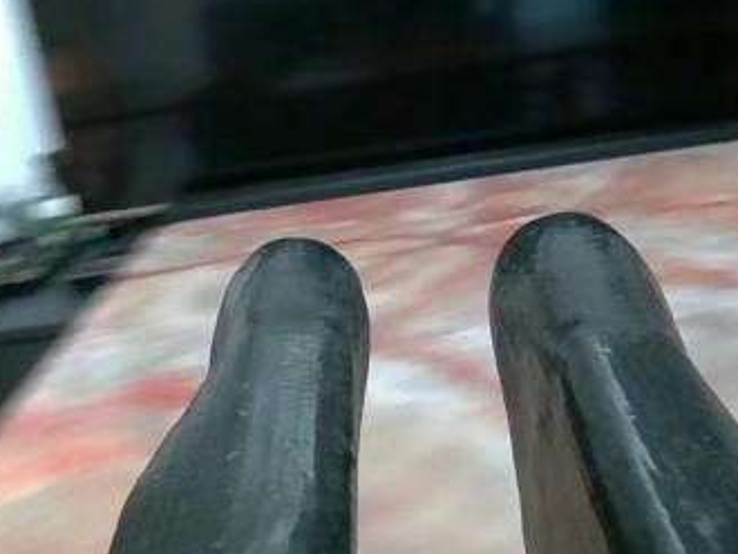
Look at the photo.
How far from the camera would you say the spot at (124, 450) is?
=> 45.1cm.
How much greater is the camera distance to the spot at (450, 231) than to the spot at (7, 490)?
=> 28.0cm.
Depth estimate for the spot at (68, 467), please.
=> 44.3cm.
Is the camera closer to the spot at (338, 396) than to the spot at (95, 338)? Reply YES or NO.
=> YES.
Where along the depth axis is the spot at (443, 501), counting from the camera?
=> 37.0cm.
What is the direct line distance between the spot at (68, 467) and the spot at (443, 501)?
=> 19.1cm.
The spot at (95, 338) is how far from the spot at (7, 490)?
=> 18.0cm.
Please give distance of the spot at (124, 450) from the spot at (338, 396).
=> 40.1cm.
